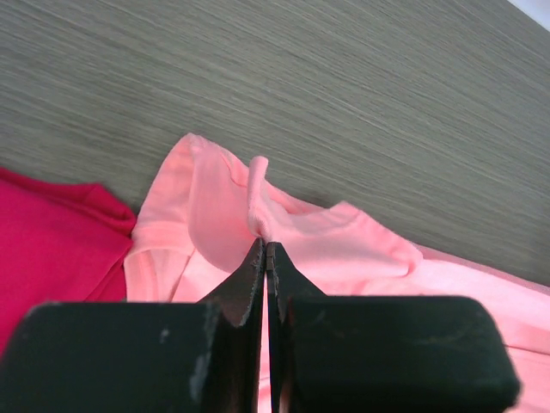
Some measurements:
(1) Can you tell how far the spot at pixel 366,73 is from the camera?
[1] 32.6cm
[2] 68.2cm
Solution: [1]
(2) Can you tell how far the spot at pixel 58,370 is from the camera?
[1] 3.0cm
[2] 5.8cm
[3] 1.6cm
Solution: [1]
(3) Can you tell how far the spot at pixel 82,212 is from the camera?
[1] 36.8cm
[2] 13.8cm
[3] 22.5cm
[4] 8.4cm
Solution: [3]
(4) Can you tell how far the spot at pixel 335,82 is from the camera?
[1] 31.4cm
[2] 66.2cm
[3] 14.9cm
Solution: [1]
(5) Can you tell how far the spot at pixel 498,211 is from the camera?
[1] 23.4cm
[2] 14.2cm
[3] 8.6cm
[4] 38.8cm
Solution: [4]
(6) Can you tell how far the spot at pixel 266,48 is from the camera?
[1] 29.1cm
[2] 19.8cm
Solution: [1]
